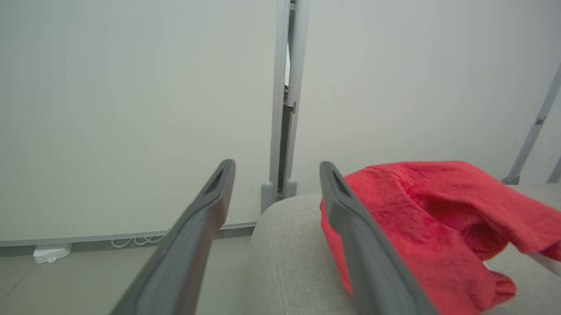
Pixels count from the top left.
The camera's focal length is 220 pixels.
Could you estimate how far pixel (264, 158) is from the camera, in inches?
26.8 inches
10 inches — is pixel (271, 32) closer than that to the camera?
no
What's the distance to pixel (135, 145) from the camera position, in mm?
575 millimetres
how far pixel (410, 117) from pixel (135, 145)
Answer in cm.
87.8 centimetres
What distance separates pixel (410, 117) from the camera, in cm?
74.3 centimetres
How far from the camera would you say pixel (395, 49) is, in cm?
63.1 centimetres
